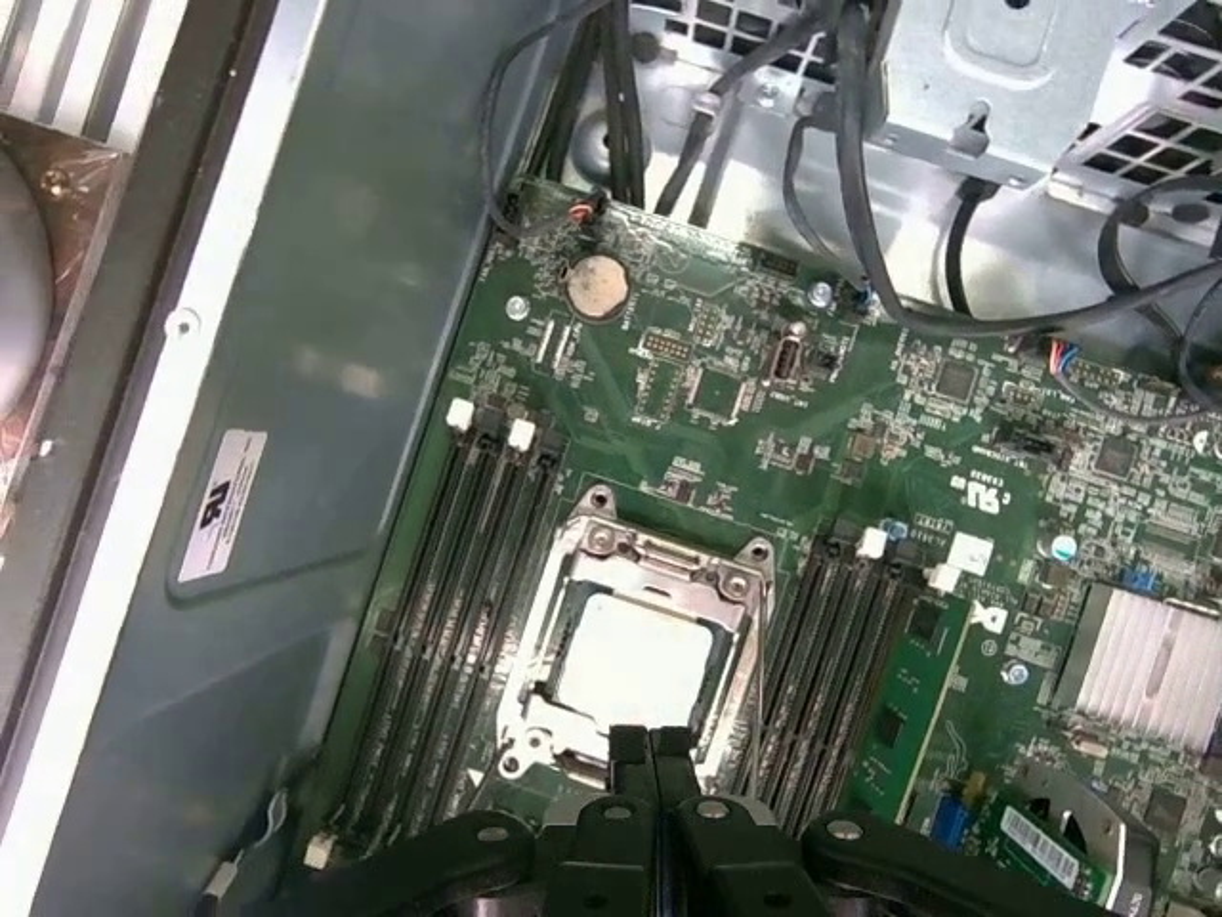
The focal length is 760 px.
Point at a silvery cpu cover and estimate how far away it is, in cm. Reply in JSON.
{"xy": [659, 554], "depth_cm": 24.6}
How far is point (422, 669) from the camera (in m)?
0.25
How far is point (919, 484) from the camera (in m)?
0.25
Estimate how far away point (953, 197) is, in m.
0.26
